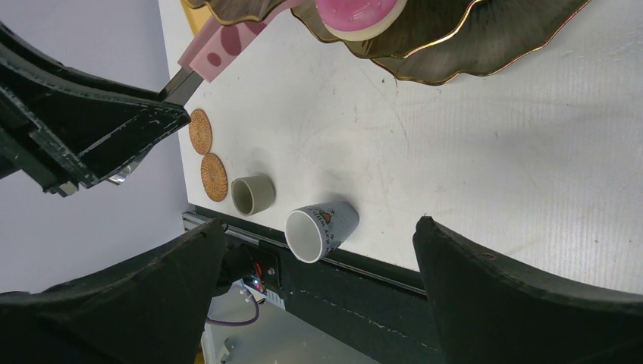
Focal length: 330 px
Looking at pixel x=609, y=348 and pixel x=264, y=349, the one further back is pixel x=264, y=349.
In this photo, of pixel x=139, y=302 and pixel x=398, y=22, the more distant one is pixel x=398, y=22.
When pixel x=592, y=156 and pixel x=510, y=235 are compared by camera distance, the farther is pixel x=510, y=235.
In the real scene, pixel x=139, y=302 and pixel x=398, y=22 are separated by 22.6 cm, point to point.
